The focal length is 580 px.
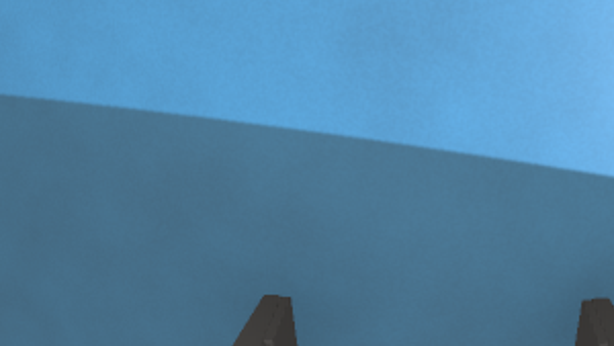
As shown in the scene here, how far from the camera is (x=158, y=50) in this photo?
0.115 m

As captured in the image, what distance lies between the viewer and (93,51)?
0.119 m

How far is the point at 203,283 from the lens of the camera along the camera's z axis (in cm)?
13.3

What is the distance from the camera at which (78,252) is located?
140mm

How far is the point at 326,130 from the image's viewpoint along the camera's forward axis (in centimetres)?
11.2

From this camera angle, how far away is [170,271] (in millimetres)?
134

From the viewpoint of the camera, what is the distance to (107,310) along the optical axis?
14.5 cm
